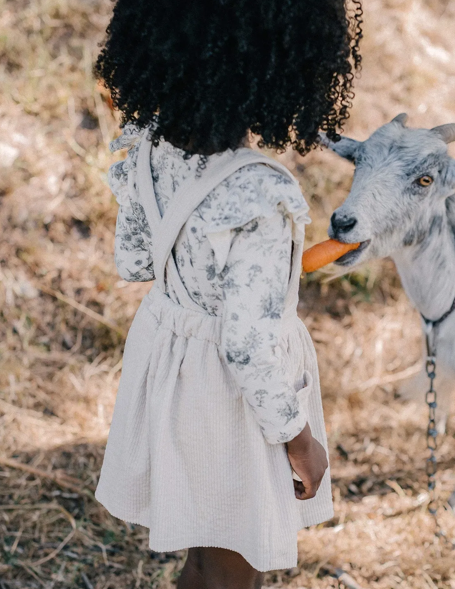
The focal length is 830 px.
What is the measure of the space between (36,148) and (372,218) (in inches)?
99.1

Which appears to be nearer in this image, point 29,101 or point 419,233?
point 419,233

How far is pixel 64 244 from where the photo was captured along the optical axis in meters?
4.51

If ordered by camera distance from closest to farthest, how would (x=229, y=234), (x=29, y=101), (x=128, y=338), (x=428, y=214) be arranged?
1. (x=229, y=234)
2. (x=128, y=338)
3. (x=428, y=214)
4. (x=29, y=101)

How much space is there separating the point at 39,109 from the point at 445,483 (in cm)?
303

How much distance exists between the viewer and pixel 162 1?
173 cm

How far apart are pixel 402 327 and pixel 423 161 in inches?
70.9

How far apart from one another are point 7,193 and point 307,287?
5.59 ft

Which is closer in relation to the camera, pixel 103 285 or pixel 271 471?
pixel 271 471

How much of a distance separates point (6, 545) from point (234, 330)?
2.04 m

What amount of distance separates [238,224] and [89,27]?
396 cm

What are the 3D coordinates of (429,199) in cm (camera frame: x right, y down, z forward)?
(73, -34, 299)

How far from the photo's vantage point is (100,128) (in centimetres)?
481

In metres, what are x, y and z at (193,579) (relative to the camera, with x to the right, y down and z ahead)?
(-0.10, 0.80, 2.30)

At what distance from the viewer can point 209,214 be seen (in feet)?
5.88

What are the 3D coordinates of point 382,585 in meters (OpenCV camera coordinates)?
(0.61, 1.15, 3.20)

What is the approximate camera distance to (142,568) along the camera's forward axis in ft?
10.7

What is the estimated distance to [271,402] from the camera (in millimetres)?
1821

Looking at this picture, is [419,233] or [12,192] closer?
[419,233]

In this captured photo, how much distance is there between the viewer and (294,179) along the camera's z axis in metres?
1.77

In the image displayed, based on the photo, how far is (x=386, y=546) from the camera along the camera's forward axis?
3.42 meters

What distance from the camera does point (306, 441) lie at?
6.35ft

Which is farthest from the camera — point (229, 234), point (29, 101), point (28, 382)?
point (29, 101)
